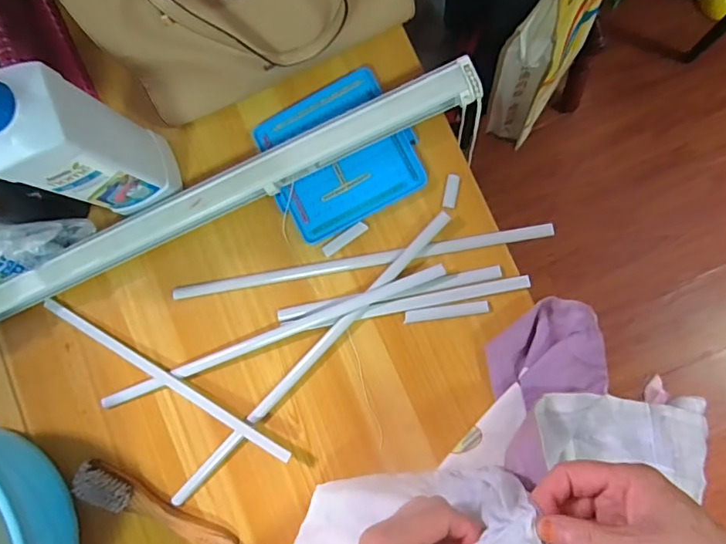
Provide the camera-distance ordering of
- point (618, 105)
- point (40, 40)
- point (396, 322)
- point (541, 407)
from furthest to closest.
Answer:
point (618, 105) → point (40, 40) → point (396, 322) → point (541, 407)

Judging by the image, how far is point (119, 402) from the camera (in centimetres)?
56.2

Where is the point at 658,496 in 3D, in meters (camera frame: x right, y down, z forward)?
(0.175, 0.133, 0.298)

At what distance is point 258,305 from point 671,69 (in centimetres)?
117.6

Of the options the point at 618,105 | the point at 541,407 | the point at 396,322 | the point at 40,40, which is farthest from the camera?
the point at 618,105

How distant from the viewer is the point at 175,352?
0.564 metres

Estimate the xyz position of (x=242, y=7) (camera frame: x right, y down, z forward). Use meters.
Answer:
(-0.108, -0.238, 0.445)

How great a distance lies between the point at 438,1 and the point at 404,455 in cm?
59.1

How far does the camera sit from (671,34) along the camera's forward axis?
4.296 feet

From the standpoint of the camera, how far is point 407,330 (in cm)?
52.7

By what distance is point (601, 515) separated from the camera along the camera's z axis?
33.4 cm

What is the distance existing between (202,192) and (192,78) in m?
0.118

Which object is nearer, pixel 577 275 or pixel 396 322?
pixel 396 322

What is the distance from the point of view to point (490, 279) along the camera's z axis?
1.685ft

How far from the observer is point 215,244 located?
562 mm

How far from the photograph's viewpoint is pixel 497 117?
76.4 cm

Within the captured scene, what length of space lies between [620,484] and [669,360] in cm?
99.7

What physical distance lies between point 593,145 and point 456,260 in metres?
0.856

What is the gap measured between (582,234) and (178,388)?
102.3cm

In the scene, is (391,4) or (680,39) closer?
(391,4)

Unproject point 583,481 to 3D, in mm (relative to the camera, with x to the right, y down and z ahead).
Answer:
(143, 137, 326)

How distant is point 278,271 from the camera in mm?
551
